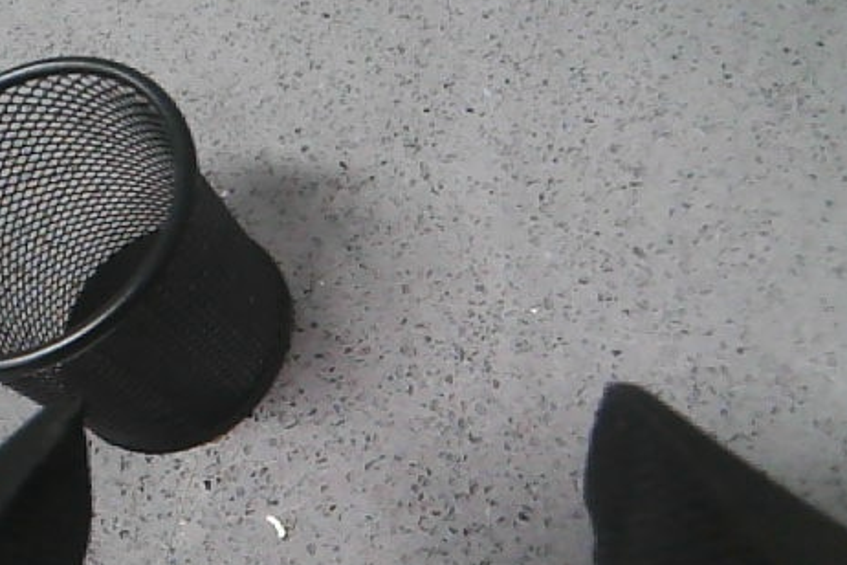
### how far forward must the claw go to be level with the bucket at [191, 327]
A. 33.9 in B. 17.1 in C. 8.7 in D. 4.4 in
D. 4.4 in

### Compared with the jaws, is the bucket at [191, 327] on the left or the right?
A. left B. right
A. left

